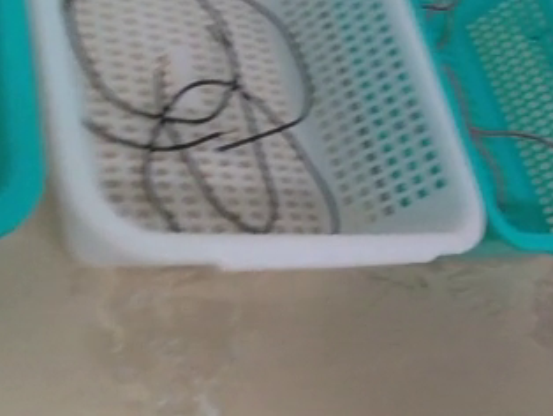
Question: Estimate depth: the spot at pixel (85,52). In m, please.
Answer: Seen from the camera, the spot at pixel (85,52) lies at a depth of 0.437 m.

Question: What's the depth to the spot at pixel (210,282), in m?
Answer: Seen from the camera, the spot at pixel (210,282) lies at a depth of 0.420 m.

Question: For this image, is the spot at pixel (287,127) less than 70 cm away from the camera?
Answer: yes

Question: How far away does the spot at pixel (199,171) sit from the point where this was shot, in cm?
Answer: The range from the camera to the spot at pixel (199,171) is 44.5 cm.

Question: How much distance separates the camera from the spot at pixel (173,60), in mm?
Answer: The estimated depth of the spot at pixel (173,60) from the camera is 476 mm.

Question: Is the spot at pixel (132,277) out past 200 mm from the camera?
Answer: yes

